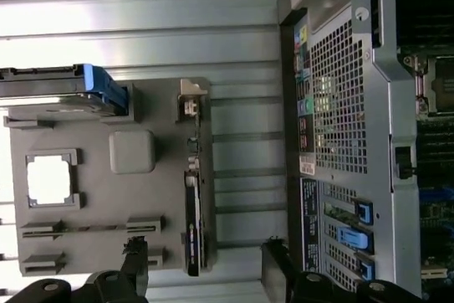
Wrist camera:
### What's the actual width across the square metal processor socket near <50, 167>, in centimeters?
4.7 cm.

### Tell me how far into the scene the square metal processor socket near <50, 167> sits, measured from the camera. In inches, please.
13.4 in.

